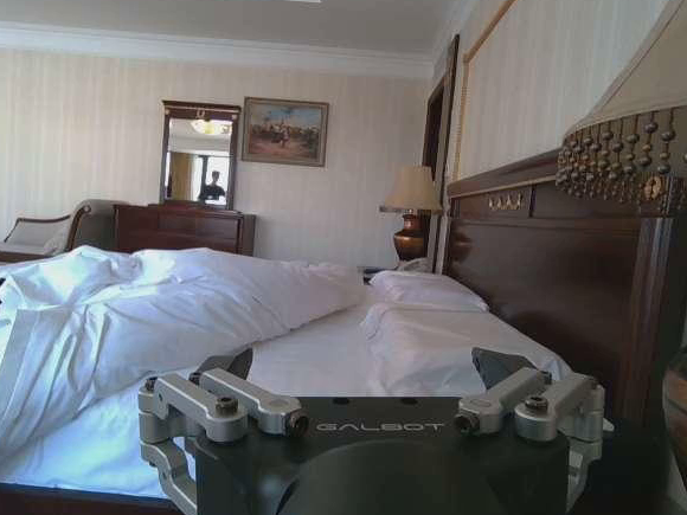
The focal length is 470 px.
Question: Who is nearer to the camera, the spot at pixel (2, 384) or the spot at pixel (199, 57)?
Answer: The spot at pixel (2, 384)

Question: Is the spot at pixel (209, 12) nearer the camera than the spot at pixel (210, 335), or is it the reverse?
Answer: The spot at pixel (210, 335)

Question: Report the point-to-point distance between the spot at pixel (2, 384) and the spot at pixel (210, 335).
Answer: Approximately 41 centimetres

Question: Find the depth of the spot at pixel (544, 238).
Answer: Approximately 139 centimetres

